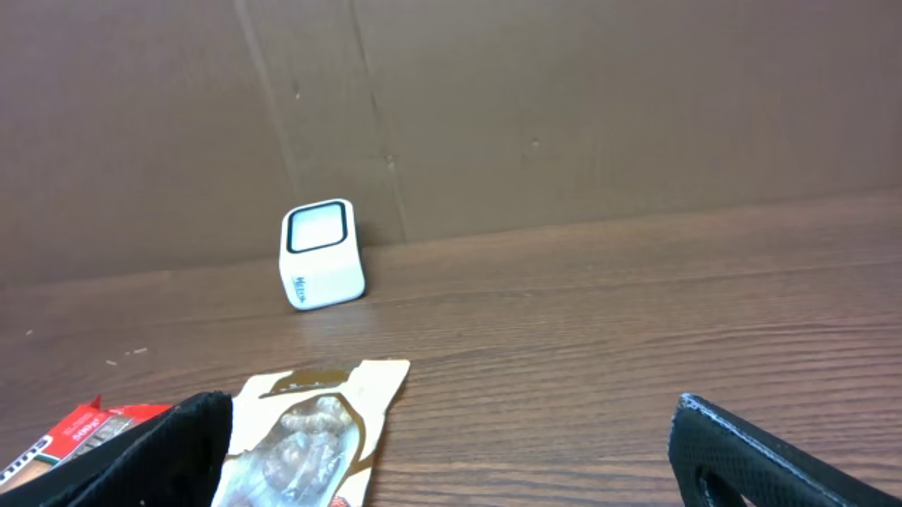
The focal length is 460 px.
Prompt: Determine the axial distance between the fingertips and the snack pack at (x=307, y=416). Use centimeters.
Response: Looks like 18.3 centimeters.

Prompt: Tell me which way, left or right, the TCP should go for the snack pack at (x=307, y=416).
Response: Left for the snack pack at (x=307, y=416).

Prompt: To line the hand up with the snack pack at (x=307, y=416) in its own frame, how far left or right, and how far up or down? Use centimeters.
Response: The gripper should go 10.4 centimeters left and 17.9 centimeters down.

